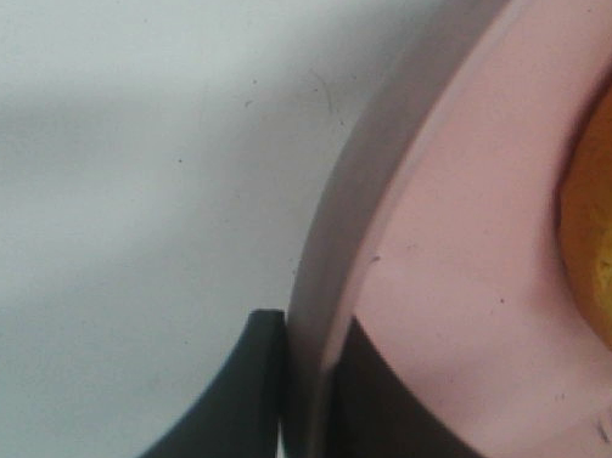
Prompt: Give the 3D distance separating point x=90, y=129 and point x=310, y=94.
(A) 114 mm
(B) 81 mm
Response: (B)

Prompt: How far is point x=33, y=413 from me, looking through this camera?
(A) 214 mm
(B) 615 mm
(C) 363 mm
(D) 1045 mm
Response: (A)

Prompt: Check: point x=56, y=386 nearer than 100 mm to camera?
(A) Yes
(B) No
Response: (B)

Prompt: How far back from the lens is point x=12, y=162?
(A) 390 mm
(B) 182 mm
(C) 85 mm
Response: (B)

Prompt: the camera and point x=310, y=94 less than 94 mm apart?
(A) No
(B) Yes
Response: (A)

Prompt: Compute the depth of point x=431, y=356 in camera coordinates.
(A) 422 mm
(B) 140 mm
(C) 243 mm
Response: (B)

